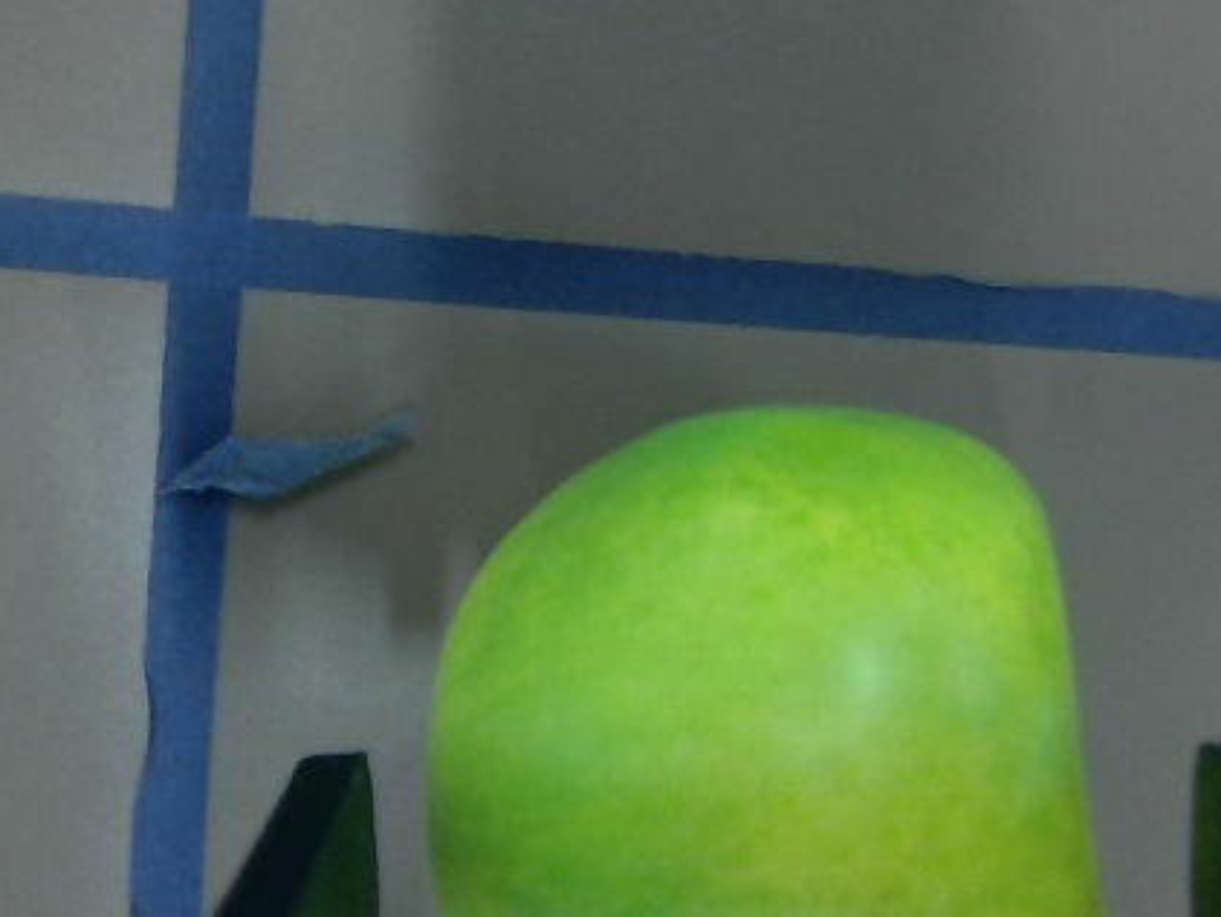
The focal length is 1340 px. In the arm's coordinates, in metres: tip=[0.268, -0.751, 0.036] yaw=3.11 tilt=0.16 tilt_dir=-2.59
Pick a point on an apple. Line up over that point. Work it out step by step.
Apple: at (768, 713)
Where the gripper would land: (774, 778)
Error right in the image ≈ -0.008 m
Error up in the image ≈ 0.021 m
Image right, in the arm's axes = (cos(yaw), sin(yaw)) = (cos(3.11), sin(3.11)) = (-1.000, 0.032)
Image up, in the arm's axes = (-sin(yaw), cos(yaw)) = (-0.032, -1.000)
Move = error right × image right + error up × image up = -0.008 × (-1.000, 0.032) + 0.021 × (-0.032, -1.000) = (0.007, -0.021) m
Target = tip + move = (0.268, -0.751) + (0.007, -0.021) = (0.275, -0.772) m
Distance to move = √(0.007² + (-0.021)²) = 0.022 m
Lined up before the move (within 0.02 m)? 0.022 ≥ 0.02, so no
